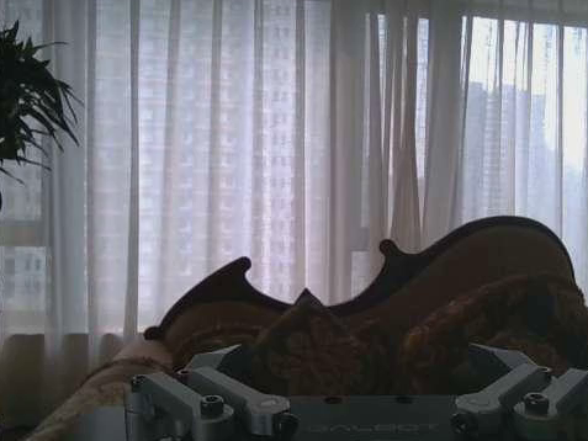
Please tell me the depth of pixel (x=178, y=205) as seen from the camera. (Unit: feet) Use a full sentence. The distance between the lens and pixel (x=178, y=205) is 7.7 feet.
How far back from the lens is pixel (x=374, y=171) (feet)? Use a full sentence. Pixel (x=374, y=171) sits 8.0 feet from the camera.
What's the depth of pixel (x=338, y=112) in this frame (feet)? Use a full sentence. The distance from the camera to pixel (x=338, y=112) comes out to 7.9 feet.
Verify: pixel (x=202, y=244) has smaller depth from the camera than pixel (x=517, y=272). no
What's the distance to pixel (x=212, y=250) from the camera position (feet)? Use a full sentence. From the look of it, pixel (x=212, y=250) is 7.8 feet from the camera.
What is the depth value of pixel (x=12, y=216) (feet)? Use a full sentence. The camera is separated from pixel (x=12, y=216) by 7.7 feet.
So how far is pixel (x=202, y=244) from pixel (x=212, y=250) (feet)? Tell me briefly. Straight-line distance, pixel (x=202, y=244) to pixel (x=212, y=250): 0.2 feet.
